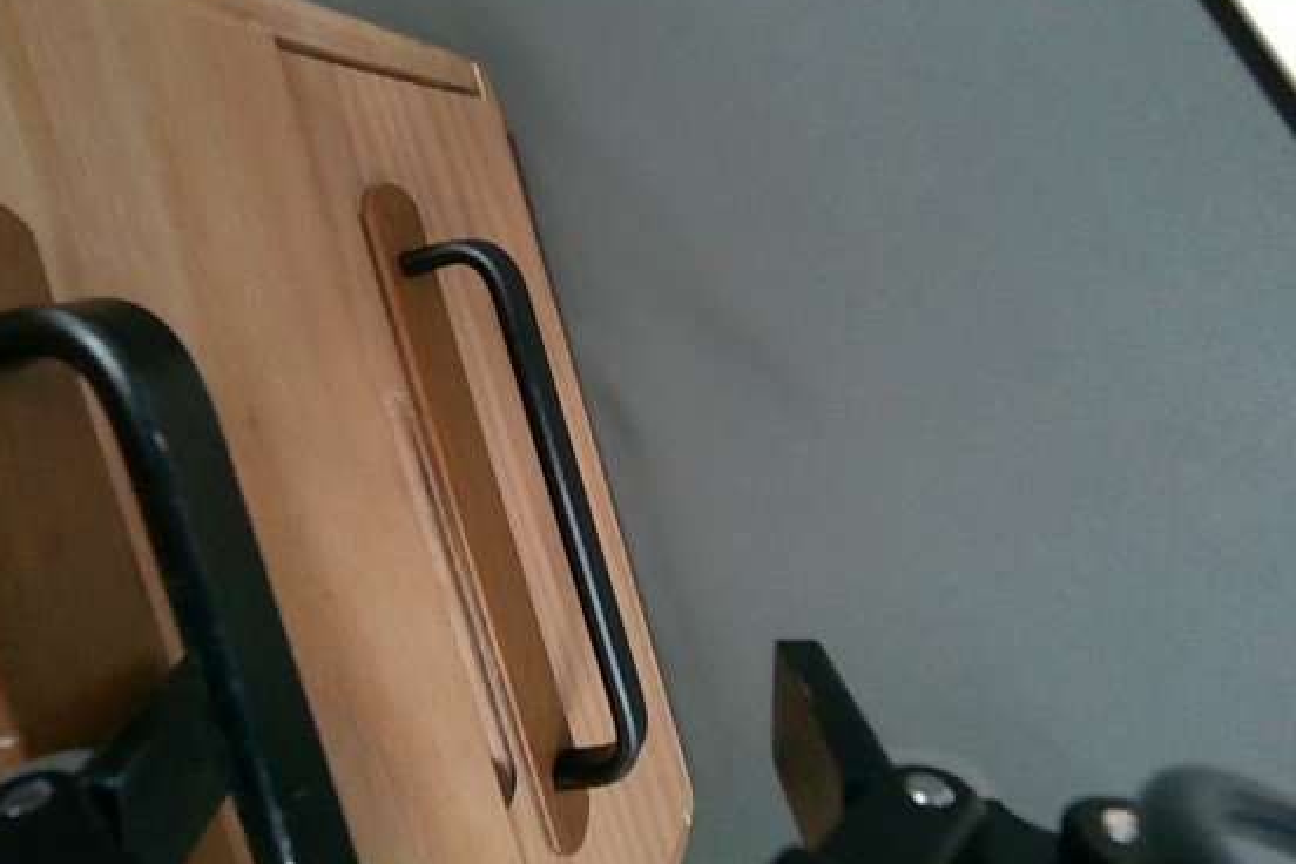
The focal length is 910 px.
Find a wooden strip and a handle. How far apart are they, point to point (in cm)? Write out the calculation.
Wooden strip: at (390, 217), depth ≈ 25.6 cm
Handle: at (599, 766), depth ≈ 25.5 cm
Gap in the image plane ≈ 16.6 cm
Depth gap = 25.6 - 25.5 = 0.1 cm
Total distance = sqrt(gap in the image plane^2 + depth gap^2) = sqrt(16.6^2 + 0.1^2) = 16.6 cm
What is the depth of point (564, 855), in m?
0.25
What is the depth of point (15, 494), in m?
0.13
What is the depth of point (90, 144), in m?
0.16
